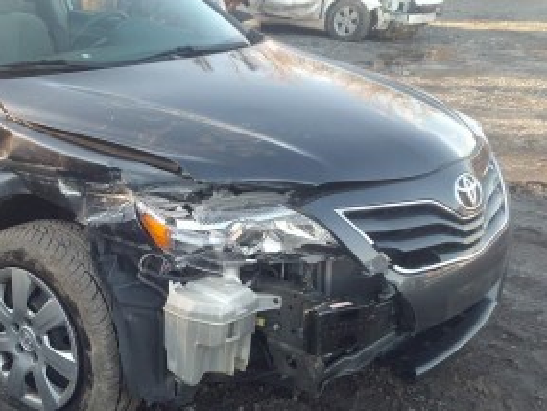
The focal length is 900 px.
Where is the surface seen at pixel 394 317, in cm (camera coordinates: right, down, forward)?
(39, 37, 301)

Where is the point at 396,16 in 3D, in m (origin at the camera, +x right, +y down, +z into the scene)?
(1.90, -2.98, 14.80)

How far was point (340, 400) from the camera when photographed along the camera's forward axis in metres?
3.55

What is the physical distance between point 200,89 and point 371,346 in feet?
3.83

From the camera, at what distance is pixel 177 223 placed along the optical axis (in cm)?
276

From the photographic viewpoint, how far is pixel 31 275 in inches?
120

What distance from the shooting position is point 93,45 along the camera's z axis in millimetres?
3752

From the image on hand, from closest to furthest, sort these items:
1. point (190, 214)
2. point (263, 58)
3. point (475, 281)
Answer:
1. point (190, 214)
2. point (475, 281)
3. point (263, 58)

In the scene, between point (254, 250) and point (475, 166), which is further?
point (475, 166)

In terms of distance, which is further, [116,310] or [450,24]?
[450,24]

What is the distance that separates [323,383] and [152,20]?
203 centimetres

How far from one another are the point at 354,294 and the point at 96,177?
2.95 feet

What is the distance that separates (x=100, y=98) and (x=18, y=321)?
2.82 ft

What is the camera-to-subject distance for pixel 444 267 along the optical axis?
3.15 m

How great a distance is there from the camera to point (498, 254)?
11.5 ft

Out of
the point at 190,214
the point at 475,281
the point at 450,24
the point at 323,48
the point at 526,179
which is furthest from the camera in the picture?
the point at 450,24

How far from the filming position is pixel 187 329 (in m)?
2.66

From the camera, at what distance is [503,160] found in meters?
7.52

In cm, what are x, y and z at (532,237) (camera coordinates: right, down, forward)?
(152, 20, 562)

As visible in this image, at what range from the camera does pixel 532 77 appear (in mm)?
11843

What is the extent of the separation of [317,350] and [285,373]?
0.46 ft

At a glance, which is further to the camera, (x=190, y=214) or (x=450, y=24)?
(x=450, y=24)

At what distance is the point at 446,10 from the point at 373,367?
19.6 metres
